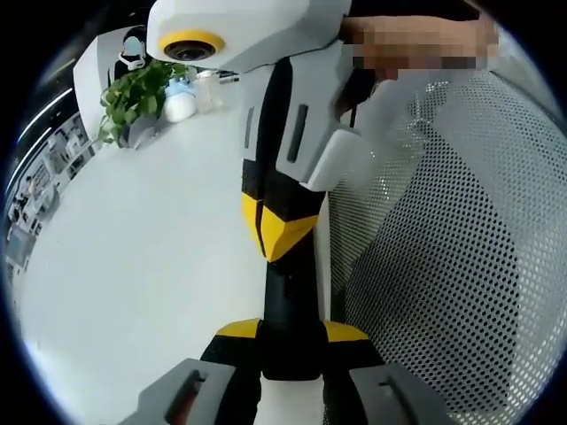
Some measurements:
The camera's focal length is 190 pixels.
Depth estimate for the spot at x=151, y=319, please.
5 inches
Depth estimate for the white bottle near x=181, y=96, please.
16 inches
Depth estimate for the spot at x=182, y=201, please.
8 inches
